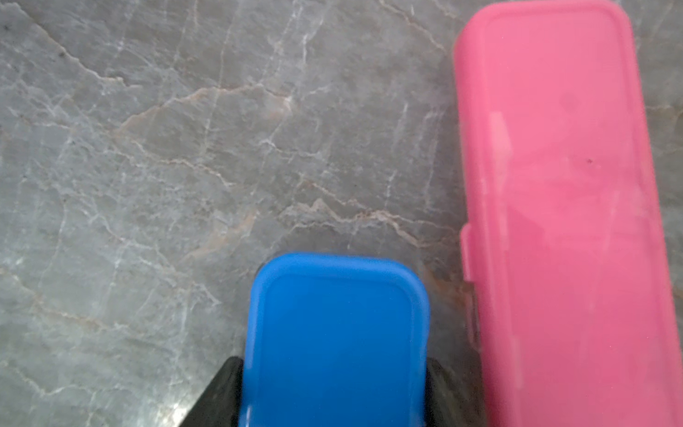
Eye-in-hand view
Of the spot at pixel 259,149 and the spot at pixel 504,380, the camera is farther from the spot at pixel 259,149.
Between the pink case at 561,212 and the blue case at 335,357, the distance is 2.7 inches.
From the viewpoint of this photo, the pink case at 561,212 is 3.3 inches away.
From the spot at pixel 504,380 to the spot at pixel 535,370 it is 0.3 inches.
The camera is separated from the spot at pixel 412,344 by 3.2 inches.
